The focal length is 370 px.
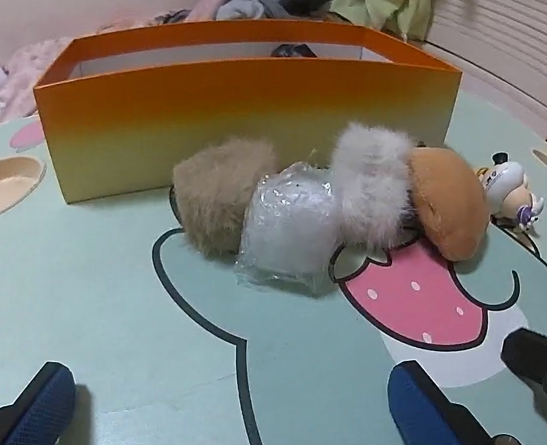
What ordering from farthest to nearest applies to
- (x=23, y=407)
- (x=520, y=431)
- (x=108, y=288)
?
(x=108, y=288)
(x=520, y=431)
(x=23, y=407)

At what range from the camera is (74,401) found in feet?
0.332

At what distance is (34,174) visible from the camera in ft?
0.691

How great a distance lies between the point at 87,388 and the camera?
0.107 meters

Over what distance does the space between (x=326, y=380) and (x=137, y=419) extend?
0.065 m

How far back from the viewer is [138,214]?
18.2 centimetres

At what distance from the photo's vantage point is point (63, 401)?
0.305ft

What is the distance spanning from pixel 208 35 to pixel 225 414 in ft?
0.899

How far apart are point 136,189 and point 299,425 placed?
148mm

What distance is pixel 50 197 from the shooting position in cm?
19.0

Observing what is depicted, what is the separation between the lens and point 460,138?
0.997 feet

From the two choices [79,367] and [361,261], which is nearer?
[79,367]

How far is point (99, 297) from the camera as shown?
5.47 inches

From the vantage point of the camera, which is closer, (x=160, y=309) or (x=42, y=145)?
(x=160, y=309)

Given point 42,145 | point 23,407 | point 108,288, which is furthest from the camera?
point 42,145

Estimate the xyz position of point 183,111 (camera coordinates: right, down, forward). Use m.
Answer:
(-0.042, -0.055, 0.173)

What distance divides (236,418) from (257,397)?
0.010 metres

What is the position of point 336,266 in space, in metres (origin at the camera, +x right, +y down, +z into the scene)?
(0.028, 0.019, 0.164)

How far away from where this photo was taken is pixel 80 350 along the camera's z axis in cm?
11.8

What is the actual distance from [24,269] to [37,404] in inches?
3.63

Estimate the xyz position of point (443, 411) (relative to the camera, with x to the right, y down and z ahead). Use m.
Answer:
(0.047, 0.047, 0.082)

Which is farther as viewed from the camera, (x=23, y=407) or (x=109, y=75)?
(x=109, y=75)

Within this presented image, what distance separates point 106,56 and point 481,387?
12.37 inches
